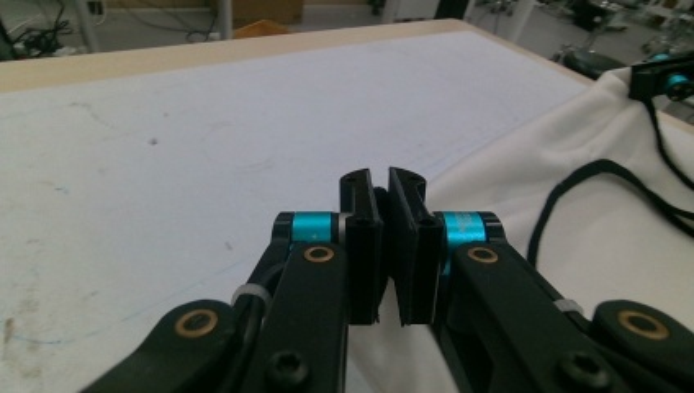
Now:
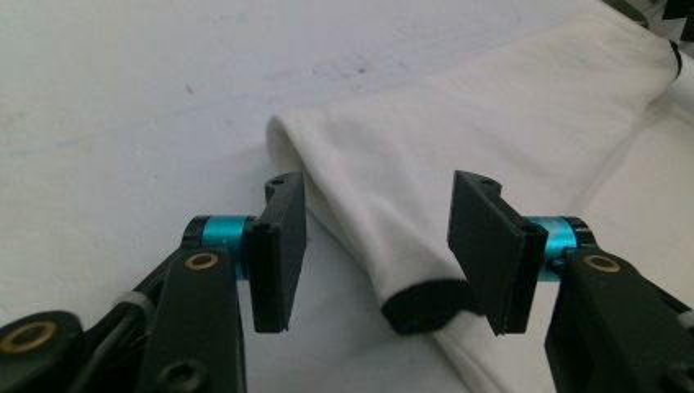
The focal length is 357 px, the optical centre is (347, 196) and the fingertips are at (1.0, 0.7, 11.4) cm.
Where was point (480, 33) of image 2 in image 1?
[481, 141]
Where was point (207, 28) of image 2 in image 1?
[239, 180]
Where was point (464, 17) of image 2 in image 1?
[464, 126]
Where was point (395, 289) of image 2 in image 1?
out of view
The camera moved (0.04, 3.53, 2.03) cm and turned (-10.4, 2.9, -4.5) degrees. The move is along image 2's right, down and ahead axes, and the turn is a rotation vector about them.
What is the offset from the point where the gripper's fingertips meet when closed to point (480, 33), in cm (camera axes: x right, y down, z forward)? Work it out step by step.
Match in image 1: (481, 141)
Lens distortion: small
Without the rotation = (481, 141) rotated by (10.4, -2.9, 4.5) degrees = (473, 84)
Disparity in y = 84 - 33 = 51 px
Pixels from centre = 84 - 196 = -112 px
Depth = (focal length * move down - pixels from centre * move ahead) / disparity = (357 * 3.53 - (-112) * 2.03) / 51 = (1260.21 - (-227.36)) / 51 = 1487.57 / 51 = 29.2 cm
Right of the camera ~ 11.0 cm
Down from the camera ~ -13.5 cm
From the fingertips = (right, down, depth) - fingertips = (11.0, -13.5, 29.2) - (1.0, 0.7, 11.4) = (10.0, -14.2, 17.8) cm
If I closed now, would that point be between the fingertips? no
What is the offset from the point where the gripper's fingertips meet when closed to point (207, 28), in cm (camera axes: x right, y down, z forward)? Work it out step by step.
Match in image 1: (239, 180)
Lens distortion: small
Without the rotation = (239, 180) rotated by (10.4, -2.9, 4.5) degrees = (220, 103)
Disparity in y = 103 - 28 = 75 px
Pixels from centre = 103 - 196 = -93 px
Depth = (focal length * move down - pixels from centre * move ahead) / disparity = (357 * 3.53 - (-93) * 2.03) / 75 = (1260.21 - (-188.79)) / 75 = 1449 / 75 = 19.3 cm
Right of the camera ~ -7.7 cm
Down from the camera ~ -9.2 cm
From the fingertips = (right, down, depth) - fingertips = (-7.7, -9.2, 19.3) - (1.0, 0.7, 11.4) = (-8.7, -9.9, 7.9) cm
If I closed now, would that point be between the fingertips? no
